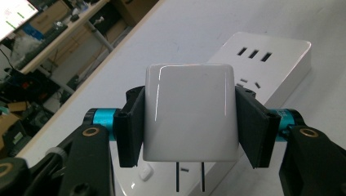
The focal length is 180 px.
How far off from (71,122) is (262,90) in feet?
1.08

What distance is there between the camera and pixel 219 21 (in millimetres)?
307

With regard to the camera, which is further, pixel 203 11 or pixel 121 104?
pixel 203 11

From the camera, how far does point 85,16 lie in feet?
4.08

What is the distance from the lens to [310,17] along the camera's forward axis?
0.22 meters

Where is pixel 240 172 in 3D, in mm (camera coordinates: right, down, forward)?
(57, 64, 150)

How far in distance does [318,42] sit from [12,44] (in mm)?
1795

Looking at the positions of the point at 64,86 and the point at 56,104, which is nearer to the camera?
the point at 64,86

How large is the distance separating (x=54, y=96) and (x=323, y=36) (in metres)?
2.72

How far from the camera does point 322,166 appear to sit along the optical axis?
0.163 feet

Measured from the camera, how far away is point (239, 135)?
8.5 cm

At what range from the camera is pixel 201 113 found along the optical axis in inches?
3.15

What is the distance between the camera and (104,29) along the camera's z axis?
2.37 m

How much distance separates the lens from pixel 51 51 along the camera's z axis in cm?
114.9

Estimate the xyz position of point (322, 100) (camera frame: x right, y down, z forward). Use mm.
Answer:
(131, 3, 154)

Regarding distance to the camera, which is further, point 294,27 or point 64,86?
point 64,86

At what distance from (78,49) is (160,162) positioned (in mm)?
1855
